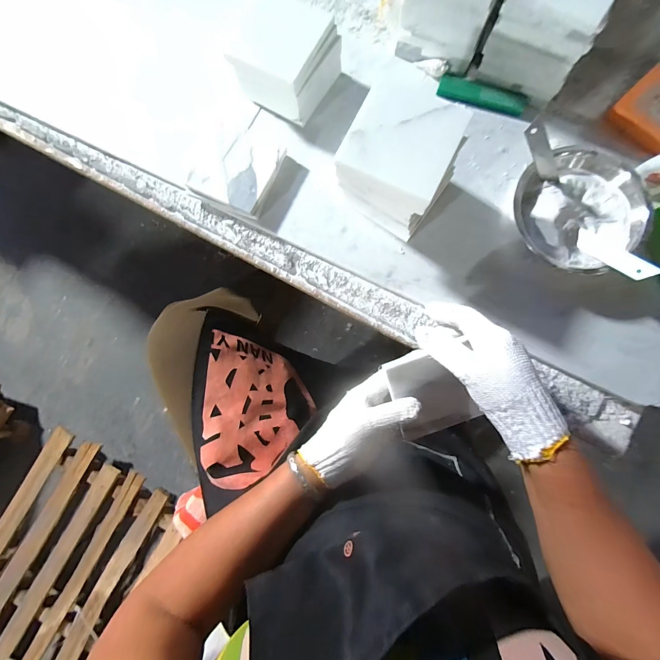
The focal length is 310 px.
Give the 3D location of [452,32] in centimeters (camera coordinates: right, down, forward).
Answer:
(14.6, -35.6, 37.4)

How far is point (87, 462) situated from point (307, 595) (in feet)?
3.971

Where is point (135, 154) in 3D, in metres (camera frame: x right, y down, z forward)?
(-0.332, -0.300, 0.535)

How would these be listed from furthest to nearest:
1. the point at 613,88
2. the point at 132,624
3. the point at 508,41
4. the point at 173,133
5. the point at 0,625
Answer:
the point at 0,625
the point at 173,133
the point at 613,88
the point at 508,41
the point at 132,624

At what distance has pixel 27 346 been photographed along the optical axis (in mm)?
1222

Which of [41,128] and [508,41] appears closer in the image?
[508,41]

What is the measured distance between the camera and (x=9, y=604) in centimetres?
101.2

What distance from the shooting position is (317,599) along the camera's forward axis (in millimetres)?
215

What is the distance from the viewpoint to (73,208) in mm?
1209

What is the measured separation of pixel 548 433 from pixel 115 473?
1.277 meters

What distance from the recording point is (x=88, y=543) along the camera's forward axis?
3.408 ft

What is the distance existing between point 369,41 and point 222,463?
2.006 ft

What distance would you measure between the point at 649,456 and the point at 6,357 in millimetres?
2316

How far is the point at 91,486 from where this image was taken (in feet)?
3.478

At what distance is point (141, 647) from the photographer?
25.8 cm

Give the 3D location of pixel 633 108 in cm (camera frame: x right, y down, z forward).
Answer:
(37.9, -27.7, 39.0)

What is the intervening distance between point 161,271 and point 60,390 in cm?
59.5

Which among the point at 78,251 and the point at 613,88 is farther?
the point at 78,251

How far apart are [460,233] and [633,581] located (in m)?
0.363

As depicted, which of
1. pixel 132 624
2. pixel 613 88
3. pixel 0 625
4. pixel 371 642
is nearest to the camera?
pixel 371 642

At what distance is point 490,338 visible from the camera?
294 mm

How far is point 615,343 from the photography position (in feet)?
1.219

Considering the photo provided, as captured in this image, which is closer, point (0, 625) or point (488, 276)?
point (488, 276)
